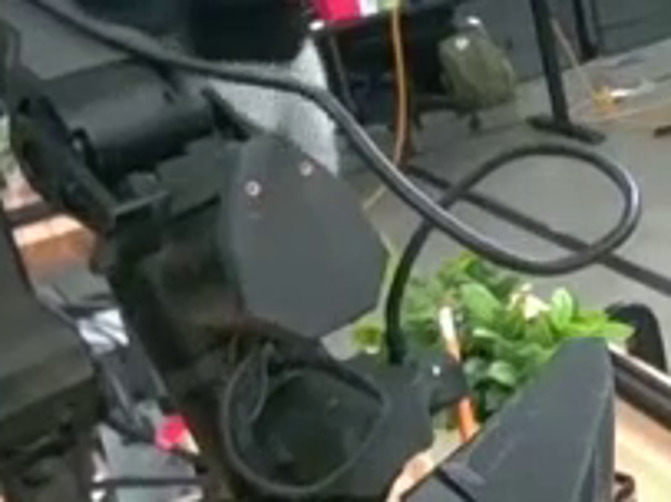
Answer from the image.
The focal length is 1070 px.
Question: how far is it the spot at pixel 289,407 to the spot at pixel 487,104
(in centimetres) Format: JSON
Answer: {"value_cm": 450.9}

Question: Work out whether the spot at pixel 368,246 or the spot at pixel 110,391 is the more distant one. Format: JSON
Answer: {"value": "spot at pixel 110,391"}

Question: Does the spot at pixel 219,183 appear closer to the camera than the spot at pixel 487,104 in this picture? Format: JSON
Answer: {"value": true}

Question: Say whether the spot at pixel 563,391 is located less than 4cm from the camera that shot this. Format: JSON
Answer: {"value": false}

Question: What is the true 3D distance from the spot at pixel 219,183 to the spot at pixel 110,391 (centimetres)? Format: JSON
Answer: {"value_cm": 32.9}

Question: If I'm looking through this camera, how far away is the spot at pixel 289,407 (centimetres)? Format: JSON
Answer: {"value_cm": 45.8}

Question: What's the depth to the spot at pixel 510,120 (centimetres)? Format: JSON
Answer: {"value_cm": 497.6}

